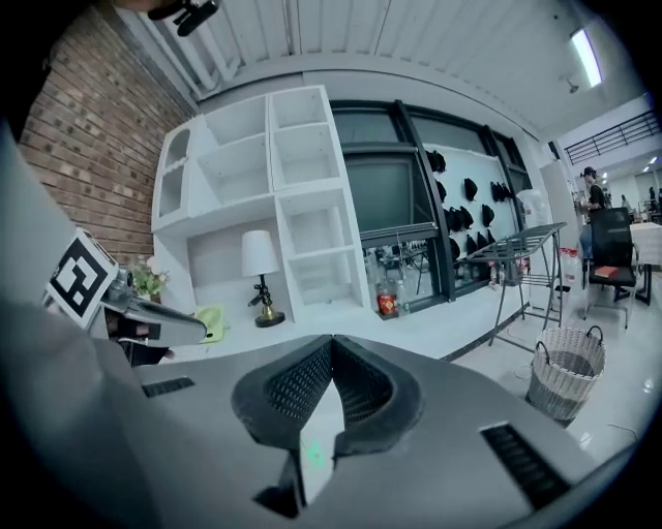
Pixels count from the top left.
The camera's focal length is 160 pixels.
**Question:** Can you tell me which is farther away, point 411,243 or point 268,197?
(A) point 268,197
(B) point 411,243
**Answer:** (B)

**Question:** Estimate the distance from the camera to point 247,142.
(A) 0.9m
(B) 0.6m
(C) 1.5m
**Answer:** (B)

**Question:** If I'm looking through this camera, how far away is point 471,217?
(A) 0.7m
(B) 0.3m
(C) 1.3m
(D) 2.4m
**Answer:** (C)

**Question:** Is it the case that point 207,172 is closer to the camera than point 475,228?
(A) Yes
(B) No
**Answer:** (A)

**Question:** Range to point 470,206?
(A) 0.5m
(B) 1.3m
(C) 0.8m
**Answer:** (B)

**Question:** How far apart, point to point, are point 470,206 and point 411,243?
(A) 1.8m
(B) 3.8m
(C) 0.9m
**Answer:** (C)

**Question:** Tell me the distance between point 247,142 and point 268,197.
(A) 0.1m
(B) 0.3m
(C) 0.7m
(D) 0.2m
**Answer:** (B)

